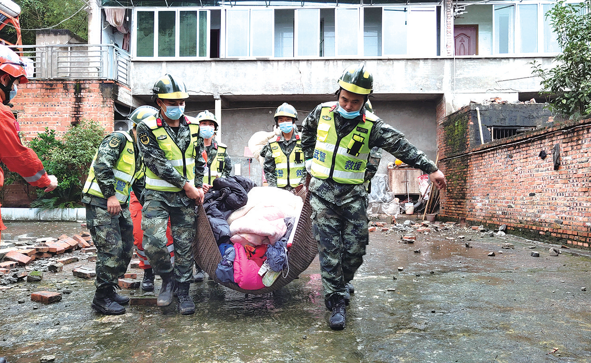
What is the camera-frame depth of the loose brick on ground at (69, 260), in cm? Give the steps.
Edge pixels: (58, 262), (77, 257)
Physical size across the view ≈ 29.7 cm
Size in the image = sqrt((77 - 58)^2 + (262 - 257)^2) = 20 px
Focal length ≈ 420 px
Distance from the camera = focal length * physical size / size in the image = 420 * 29.7 / 20 = 623.7 cm
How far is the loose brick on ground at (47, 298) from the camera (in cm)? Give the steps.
Edge pixels: (30, 297), (61, 297)
Physical size across the view ≈ 30.3 cm
Size in the image = 61 - 30 = 31 px
Distance from the camera = focal length * physical size / size in the image = 420 * 30.3 / 31 = 410.5 cm
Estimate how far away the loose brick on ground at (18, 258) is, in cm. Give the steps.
Edge pixels: (7, 253), (29, 262)
Physical size across the view ≈ 34.1 cm
Size in the image = sqrt((29 - 7)^2 + (262 - 253)^2) = 24 px
Distance from the camera = focal length * physical size / size in the image = 420 * 34.1 / 24 = 596.8 cm
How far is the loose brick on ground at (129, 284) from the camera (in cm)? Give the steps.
Edge pixels: (118, 283), (140, 283)
Physical size across the view ≈ 25.0 cm
Size in the image = 140 - 118 = 22 px
Distance from the camera = focal length * physical size / size in the image = 420 * 25.0 / 22 = 477.3 cm
